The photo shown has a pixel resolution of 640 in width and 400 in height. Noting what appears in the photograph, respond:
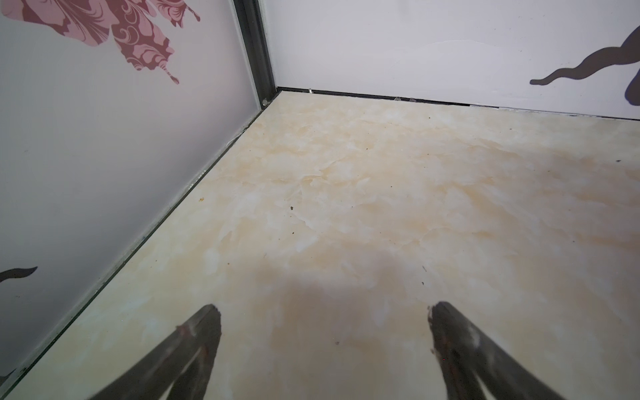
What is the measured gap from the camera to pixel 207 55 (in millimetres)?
347

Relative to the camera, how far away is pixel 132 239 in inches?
11.24

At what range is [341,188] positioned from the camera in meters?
0.259

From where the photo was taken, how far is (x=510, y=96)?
37.4 centimetres

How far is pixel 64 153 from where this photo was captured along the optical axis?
0.216m

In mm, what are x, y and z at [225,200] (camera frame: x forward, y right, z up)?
(256, -111, -9)

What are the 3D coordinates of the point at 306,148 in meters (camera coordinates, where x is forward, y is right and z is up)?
(0.313, -0.022, 0.058)

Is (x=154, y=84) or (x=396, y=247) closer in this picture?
(x=396, y=247)

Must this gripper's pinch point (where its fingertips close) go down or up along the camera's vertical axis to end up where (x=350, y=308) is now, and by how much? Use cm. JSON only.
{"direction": "down", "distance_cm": 3.4}

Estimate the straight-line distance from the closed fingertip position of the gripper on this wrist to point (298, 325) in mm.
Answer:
87

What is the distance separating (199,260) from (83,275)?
0.500 feet

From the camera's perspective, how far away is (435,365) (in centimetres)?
14.9

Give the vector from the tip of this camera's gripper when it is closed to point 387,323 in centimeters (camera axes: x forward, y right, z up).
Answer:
(7.1, 4.8, -4.1)

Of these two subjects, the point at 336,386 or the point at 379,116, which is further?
the point at 379,116

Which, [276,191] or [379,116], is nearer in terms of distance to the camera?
[276,191]

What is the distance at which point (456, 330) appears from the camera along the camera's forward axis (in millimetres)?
78

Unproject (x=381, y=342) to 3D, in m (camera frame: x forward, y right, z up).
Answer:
(0.159, 0.042, -0.100)

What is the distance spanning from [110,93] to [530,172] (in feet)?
1.575

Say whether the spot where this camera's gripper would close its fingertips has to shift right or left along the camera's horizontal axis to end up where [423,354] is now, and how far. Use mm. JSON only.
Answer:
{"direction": "right", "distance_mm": 69}

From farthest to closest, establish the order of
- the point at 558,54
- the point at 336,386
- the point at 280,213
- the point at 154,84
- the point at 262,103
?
the point at 262,103 > the point at 558,54 > the point at 154,84 > the point at 280,213 > the point at 336,386

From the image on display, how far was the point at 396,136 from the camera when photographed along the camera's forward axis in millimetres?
320

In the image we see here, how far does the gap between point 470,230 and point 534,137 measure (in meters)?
0.201

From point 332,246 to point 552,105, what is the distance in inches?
17.16

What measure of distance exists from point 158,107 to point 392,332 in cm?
35.7

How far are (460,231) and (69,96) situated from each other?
392 millimetres

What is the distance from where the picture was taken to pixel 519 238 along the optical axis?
0.676 ft

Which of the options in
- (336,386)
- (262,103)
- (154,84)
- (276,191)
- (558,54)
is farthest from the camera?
(262,103)
